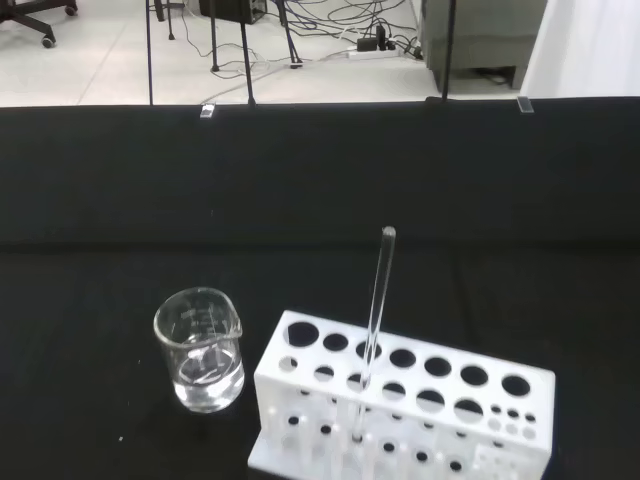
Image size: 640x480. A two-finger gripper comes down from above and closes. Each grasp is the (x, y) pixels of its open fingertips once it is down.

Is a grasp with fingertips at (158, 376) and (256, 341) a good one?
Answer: Yes

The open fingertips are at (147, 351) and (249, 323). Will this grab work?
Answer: Yes

